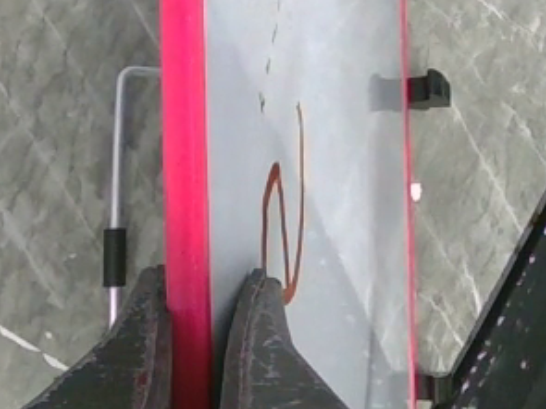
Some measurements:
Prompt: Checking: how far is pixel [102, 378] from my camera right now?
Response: 93 millimetres

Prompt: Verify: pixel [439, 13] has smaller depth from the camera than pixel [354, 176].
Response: no

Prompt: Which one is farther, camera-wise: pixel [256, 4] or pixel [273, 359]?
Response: pixel [256, 4]

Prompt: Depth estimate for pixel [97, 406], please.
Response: 84 millimetres

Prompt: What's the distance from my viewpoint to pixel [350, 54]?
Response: 244 millimetres

